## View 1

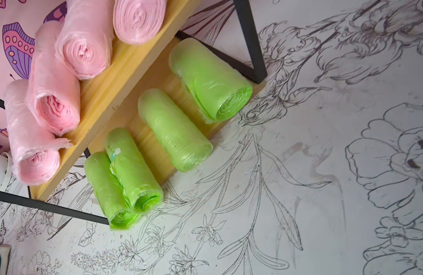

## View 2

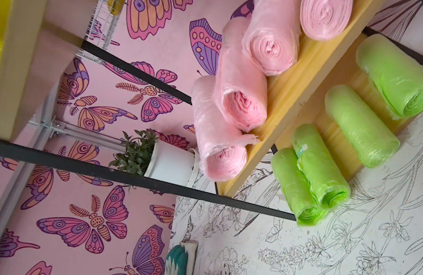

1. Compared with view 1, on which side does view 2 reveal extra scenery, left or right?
left
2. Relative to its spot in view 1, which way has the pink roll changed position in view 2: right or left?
right
